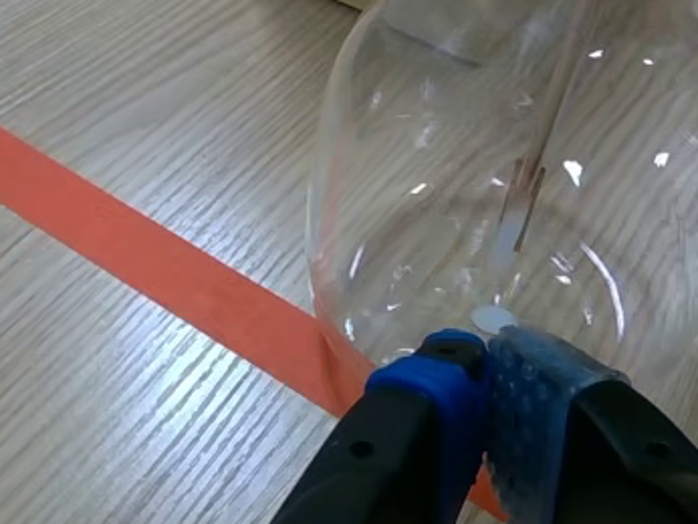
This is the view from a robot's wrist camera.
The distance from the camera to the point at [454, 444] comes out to 10.9 cm.
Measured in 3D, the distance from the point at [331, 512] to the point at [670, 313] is 15.9 cm.
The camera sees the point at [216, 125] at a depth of 24.8 cm.
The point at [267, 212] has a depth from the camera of 22.8 cm.
